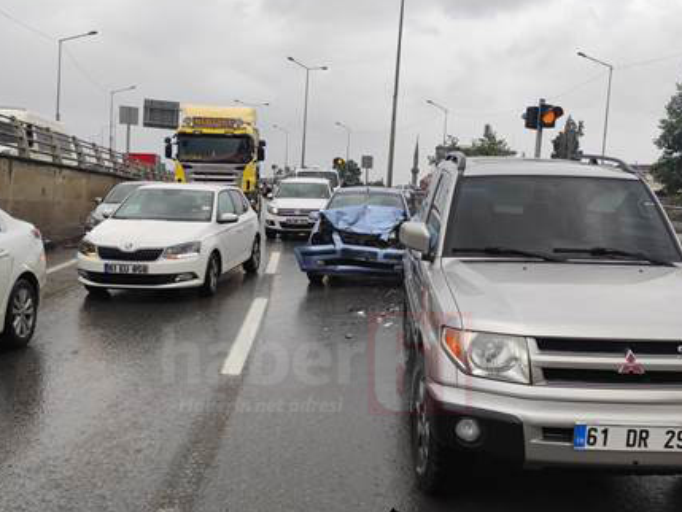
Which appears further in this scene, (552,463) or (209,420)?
(209,420)

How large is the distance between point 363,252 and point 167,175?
109 feet

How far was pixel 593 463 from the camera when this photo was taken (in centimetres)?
301

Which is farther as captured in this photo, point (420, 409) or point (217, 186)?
point (217, 186)

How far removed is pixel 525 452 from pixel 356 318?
5.76 m

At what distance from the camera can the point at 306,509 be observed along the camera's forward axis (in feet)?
11.6

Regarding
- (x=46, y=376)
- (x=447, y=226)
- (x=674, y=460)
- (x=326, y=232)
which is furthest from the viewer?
(x=326, y=232)

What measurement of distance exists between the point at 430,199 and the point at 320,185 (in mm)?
15554

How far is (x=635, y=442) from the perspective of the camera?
2.99 meters

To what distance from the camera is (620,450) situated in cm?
299

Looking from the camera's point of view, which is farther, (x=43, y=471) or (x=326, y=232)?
(x=326, y=232)

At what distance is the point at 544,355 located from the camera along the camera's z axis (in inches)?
122

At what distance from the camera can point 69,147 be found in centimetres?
2295

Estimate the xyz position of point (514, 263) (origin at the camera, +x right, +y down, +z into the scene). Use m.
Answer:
(1.00, 0.04, 4.07)

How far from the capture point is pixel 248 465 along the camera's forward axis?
412 cm

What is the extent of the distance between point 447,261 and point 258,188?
2104 cm

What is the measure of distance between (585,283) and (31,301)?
530 cm

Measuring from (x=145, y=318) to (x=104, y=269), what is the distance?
1.23 meters

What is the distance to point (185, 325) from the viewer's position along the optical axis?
8.08m

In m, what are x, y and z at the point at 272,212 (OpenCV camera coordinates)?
(-1.80, -1.16, 19.15)

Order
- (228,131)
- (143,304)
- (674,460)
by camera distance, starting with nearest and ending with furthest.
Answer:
(674,460), (143,304), (228,131)

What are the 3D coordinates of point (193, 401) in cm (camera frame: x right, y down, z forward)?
(-108, 106, 531)

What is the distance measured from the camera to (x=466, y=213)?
451 centimetres
